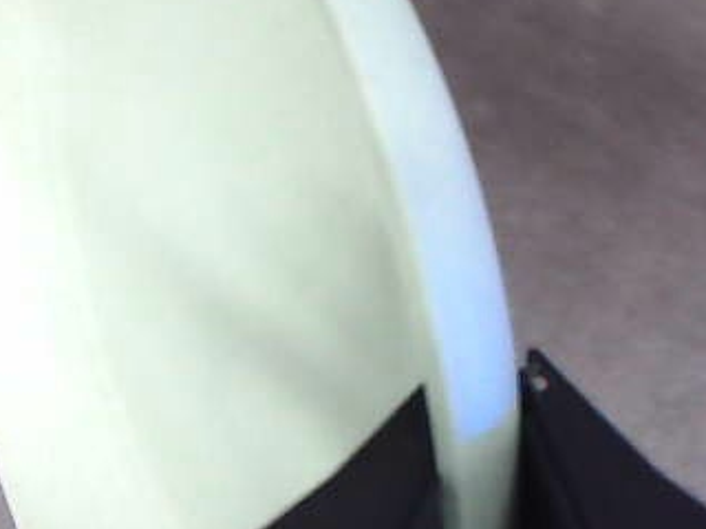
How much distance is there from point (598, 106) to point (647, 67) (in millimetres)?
20

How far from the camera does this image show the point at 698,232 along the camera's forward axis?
292 millimetres

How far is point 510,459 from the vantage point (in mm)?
105

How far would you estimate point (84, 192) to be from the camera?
0.227m

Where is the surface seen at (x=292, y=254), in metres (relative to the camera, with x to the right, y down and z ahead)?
(-0.010, -0.002, 0.172)

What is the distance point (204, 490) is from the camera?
21.0 centimetres

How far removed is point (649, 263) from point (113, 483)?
16.4cm

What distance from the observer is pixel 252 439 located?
196mm

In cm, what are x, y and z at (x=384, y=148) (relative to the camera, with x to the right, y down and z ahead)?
(0.3, -1.1, 9.5)

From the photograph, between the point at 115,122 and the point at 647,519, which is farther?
the point at 115,122

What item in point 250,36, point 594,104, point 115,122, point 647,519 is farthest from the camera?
point 594,104

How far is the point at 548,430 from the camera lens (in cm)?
10.5

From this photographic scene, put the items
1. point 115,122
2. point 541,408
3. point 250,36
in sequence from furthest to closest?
point 115,122 → point 250,36 → point 541,408

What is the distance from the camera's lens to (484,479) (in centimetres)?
10.2

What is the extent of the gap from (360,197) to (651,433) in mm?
182

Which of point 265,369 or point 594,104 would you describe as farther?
point 594,104

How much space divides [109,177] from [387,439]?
0.129 metres

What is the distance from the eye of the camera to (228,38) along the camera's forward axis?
0.546 ft

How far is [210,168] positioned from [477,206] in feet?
0.299

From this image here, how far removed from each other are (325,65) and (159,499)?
0.372ft

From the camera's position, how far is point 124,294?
0.225 metres

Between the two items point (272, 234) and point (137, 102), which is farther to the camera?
point (137, 102)

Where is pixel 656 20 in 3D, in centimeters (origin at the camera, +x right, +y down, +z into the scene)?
(9.5, -7.6, 30.1)
